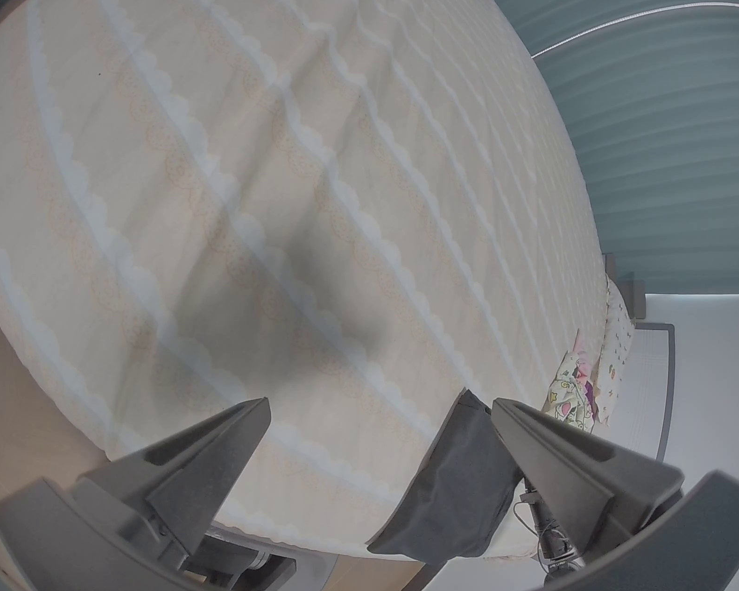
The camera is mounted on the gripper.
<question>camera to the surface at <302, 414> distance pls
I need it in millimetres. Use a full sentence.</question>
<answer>From the lens, the surface at <302, 414> is about 159 mm away.</answer>
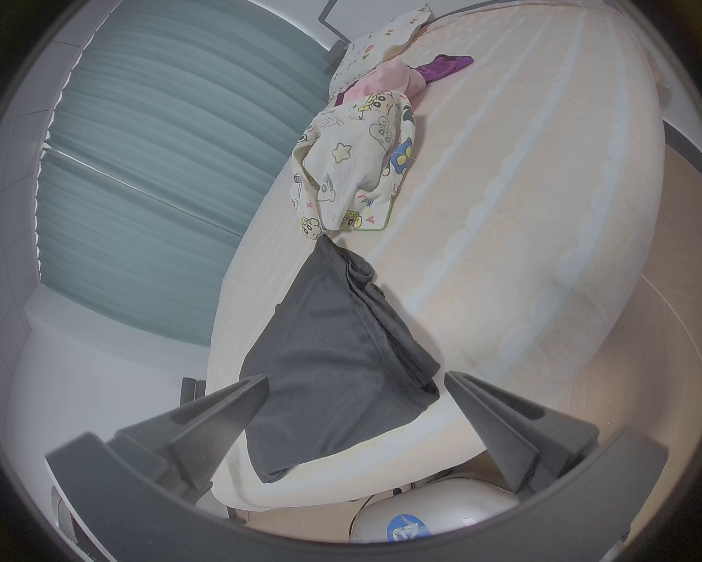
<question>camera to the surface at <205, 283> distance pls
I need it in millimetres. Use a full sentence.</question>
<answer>From the lens, the surface at <205, 283> is about 1677 mm away.</answer>
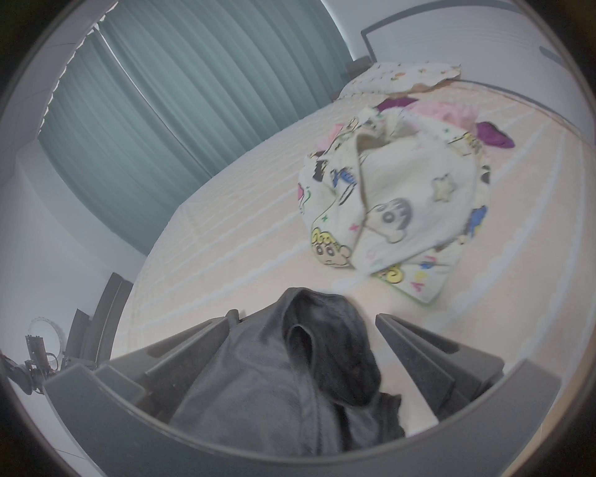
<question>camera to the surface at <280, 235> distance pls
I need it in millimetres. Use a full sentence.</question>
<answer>From the lens, the surface at <280, 235> is about 260 mm away.</answer>
